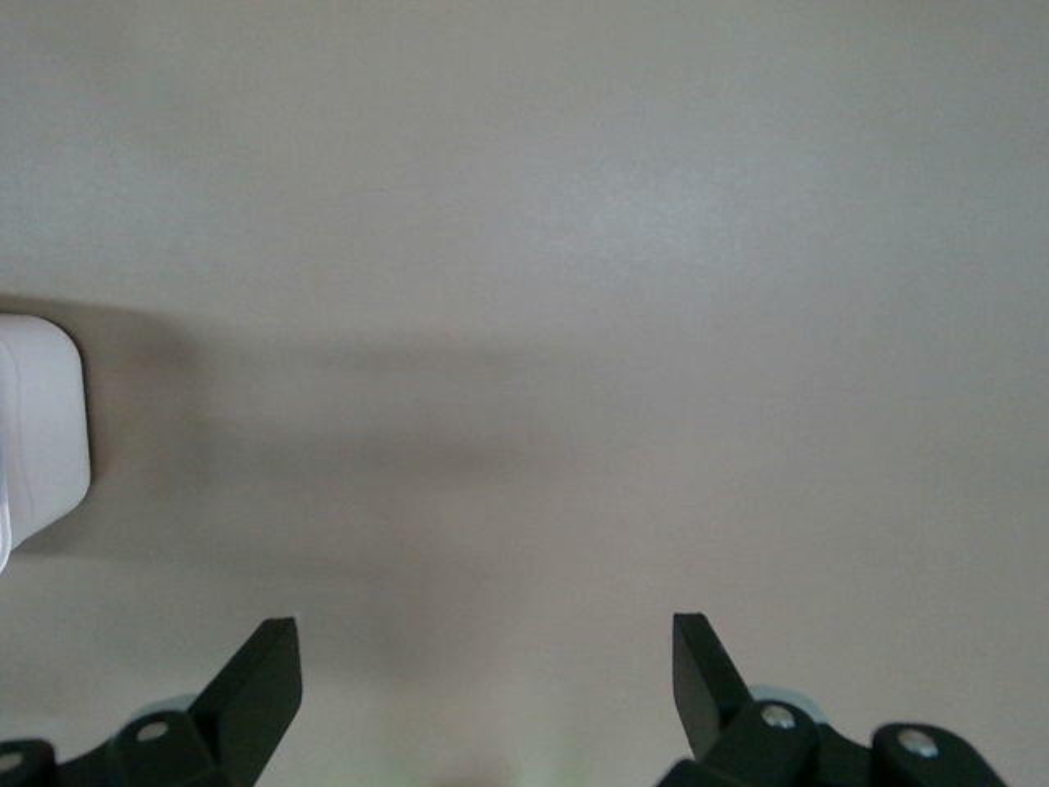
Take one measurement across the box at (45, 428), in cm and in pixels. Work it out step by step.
Physical size ≈ 18.4 cm
Edge pixels: (45, 320), (45, 527)
Size in pixels = 527 - 320 = 207 px
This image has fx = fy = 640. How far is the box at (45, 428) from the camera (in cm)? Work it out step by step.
Depth = focal length · physical size / size in pixels = 640 · 18.4 / 207 = 56.9 cm
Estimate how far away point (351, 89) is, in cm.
55.0
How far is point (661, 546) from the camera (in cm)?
62.4
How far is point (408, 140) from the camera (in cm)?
55.7
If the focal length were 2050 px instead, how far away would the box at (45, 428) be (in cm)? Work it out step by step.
Depth = focal length · physical size / size in pixels = 2050 · 18.4 / 207 = 182.2 cm
